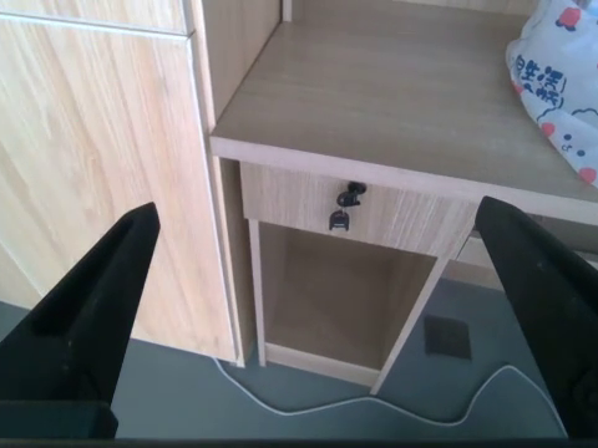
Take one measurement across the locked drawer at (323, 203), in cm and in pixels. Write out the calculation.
Real size ≈ 28.4 cm
Edge pixels: (244, 188), (468, 232)
Size in the image = sqrt((468 - 244)^2 + (232 - 188)^2) = 228 px
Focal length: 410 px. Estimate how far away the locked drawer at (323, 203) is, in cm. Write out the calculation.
Distance = focal length * real size / size in the image = 410 * 28.4 / 228 = 51.1 cm
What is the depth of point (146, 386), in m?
0.999
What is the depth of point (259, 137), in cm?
46.5
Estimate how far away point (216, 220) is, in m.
0.582
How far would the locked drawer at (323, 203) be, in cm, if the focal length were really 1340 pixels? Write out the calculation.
Distance = focal length * real size / size in the image = 1340 * 28.4 / 228 = 166.9 cm
